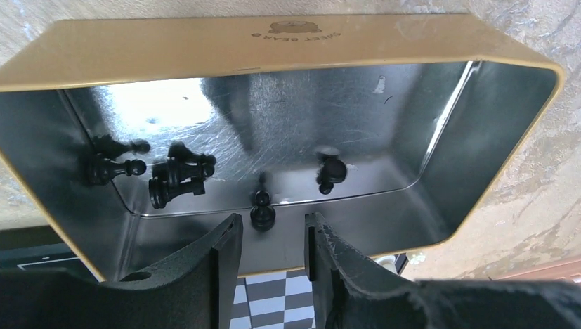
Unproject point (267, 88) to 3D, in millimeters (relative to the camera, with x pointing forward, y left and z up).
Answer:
(142, 11, 35)

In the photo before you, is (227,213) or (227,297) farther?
(227,213)

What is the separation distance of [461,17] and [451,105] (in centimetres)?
4.8

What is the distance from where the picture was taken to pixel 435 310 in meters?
0.03

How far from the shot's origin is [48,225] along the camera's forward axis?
0.588 feet

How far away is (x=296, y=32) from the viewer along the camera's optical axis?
10.6 cm

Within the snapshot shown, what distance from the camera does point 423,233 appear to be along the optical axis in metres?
0.18

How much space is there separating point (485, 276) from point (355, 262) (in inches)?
14.72

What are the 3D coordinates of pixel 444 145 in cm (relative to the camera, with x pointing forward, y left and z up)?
(17.7, -9.1, 1.1)

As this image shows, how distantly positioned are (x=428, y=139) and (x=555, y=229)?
0.806ft

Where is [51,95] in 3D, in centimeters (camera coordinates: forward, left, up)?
(11.7, 9.3, 2.7)

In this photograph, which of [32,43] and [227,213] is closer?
[32,43]

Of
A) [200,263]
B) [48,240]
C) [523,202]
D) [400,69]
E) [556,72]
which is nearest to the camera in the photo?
[200,263]

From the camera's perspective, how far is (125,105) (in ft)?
0.45

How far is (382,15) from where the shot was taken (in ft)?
0.43

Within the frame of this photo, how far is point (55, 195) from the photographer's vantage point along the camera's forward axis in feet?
0.37

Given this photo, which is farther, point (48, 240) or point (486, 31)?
point (48, 240)

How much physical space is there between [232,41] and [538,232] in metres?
0.36

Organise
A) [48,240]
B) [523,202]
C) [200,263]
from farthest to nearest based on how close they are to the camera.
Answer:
[523,202], [48,240], [200,263]

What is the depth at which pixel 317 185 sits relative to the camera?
192mm

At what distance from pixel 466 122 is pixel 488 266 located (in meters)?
0.27

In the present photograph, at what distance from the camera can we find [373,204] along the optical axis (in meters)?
0.20

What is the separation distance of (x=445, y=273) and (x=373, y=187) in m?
0.21
